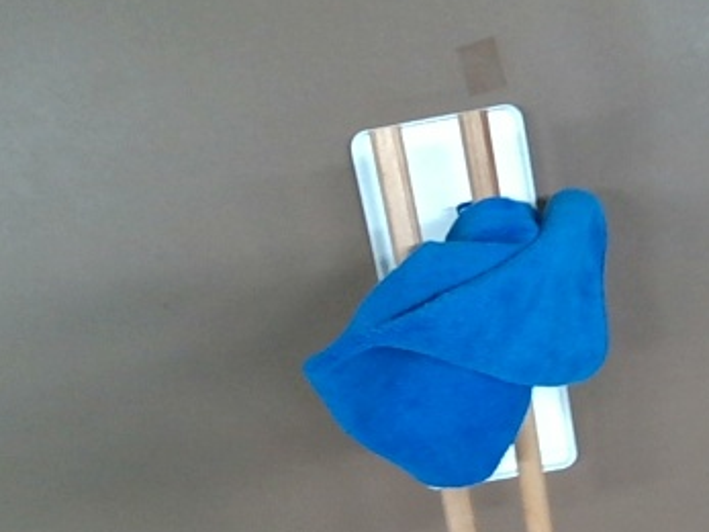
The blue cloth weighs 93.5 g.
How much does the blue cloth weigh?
93.5 g
I need the actual distance from the spot at [503, 156] to the spot at [434, 154], not the on-screen one. I need it in centimetres. Roughly is fine. Answer in JSON.
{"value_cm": 4}
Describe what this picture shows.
A crumpled blue cloth lies over a white rectangular tray-like object and two light wooden strips on a plain brownish surface.
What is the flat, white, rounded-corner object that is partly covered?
It looks like a shallow white tray or board.
distance from camera to the towel at [475, 338]? I need it in centimetres. Roughly is fine. Answer in JSON.
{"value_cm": 33}
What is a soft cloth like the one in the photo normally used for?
Wiping, cleaning or drying things
Quick one: depth of the spot at [434, 154]? I need it in centimetres. Roughly is fine. Answer in JSON.
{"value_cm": 49}
